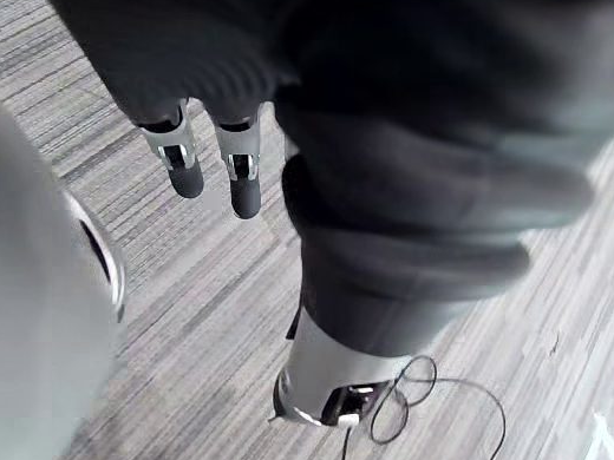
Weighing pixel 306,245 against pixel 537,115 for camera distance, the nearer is pixel 537,115.
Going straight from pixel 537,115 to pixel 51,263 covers 14.2 cm.
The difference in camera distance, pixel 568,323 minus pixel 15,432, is 105.2 cm.
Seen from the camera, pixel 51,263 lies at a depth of 11.3 cm.
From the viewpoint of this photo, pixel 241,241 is 61.8 cm away.
